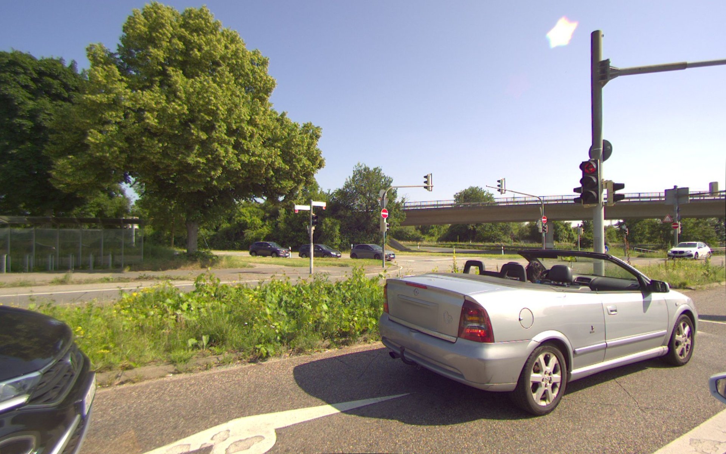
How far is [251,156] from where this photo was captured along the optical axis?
18.5m

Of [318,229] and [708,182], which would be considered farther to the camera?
[318,229]

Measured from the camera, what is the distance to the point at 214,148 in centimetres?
1737

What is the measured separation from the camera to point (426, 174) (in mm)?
26805

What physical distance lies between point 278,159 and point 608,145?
14947mm

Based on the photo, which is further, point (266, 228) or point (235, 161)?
point (266, 228)

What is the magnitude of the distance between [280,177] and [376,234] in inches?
1267

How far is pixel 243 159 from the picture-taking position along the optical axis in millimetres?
18590

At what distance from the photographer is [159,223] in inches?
1292

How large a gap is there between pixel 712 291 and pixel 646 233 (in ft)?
245

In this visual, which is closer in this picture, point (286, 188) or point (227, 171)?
point (227, 171)

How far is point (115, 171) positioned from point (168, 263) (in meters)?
5.08

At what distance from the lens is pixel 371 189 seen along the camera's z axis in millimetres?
51416

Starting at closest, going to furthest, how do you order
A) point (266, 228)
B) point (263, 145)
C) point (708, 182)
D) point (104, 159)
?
point (104, 159)
point (263, 145)
point (708, 182)
point (266, 228)

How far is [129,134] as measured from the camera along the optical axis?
693 inches

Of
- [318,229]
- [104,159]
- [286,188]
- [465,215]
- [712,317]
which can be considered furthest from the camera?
[465,215]

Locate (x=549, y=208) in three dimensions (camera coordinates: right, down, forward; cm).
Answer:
(2759, -303, 5595)

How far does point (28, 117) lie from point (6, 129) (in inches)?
60.3

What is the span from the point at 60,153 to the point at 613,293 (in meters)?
25.4

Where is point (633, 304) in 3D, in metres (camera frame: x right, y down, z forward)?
(2.83, 0.76, 3.94)

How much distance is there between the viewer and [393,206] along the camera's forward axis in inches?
1994

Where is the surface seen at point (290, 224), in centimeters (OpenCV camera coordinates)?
(-1041, -69, 5183)

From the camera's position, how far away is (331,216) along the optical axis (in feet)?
162
